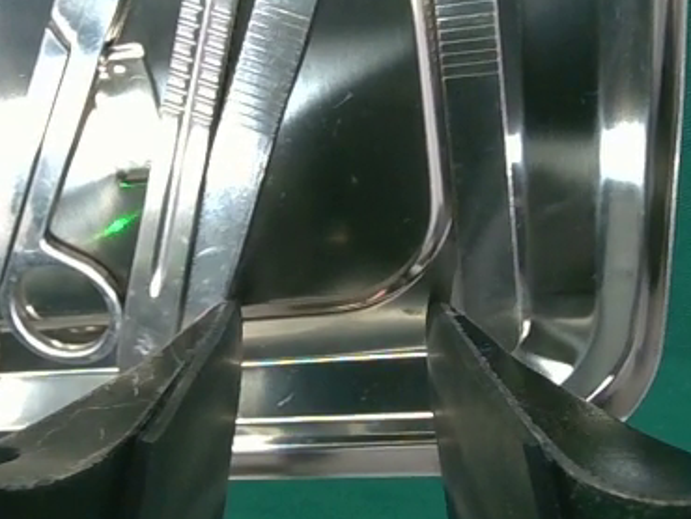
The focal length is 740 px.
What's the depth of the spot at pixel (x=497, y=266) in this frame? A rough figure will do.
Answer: 14 cm
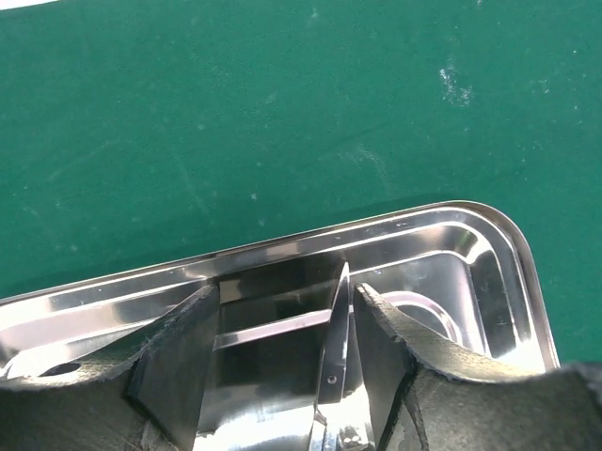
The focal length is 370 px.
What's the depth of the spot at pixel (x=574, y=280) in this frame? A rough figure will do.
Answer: 17 cm
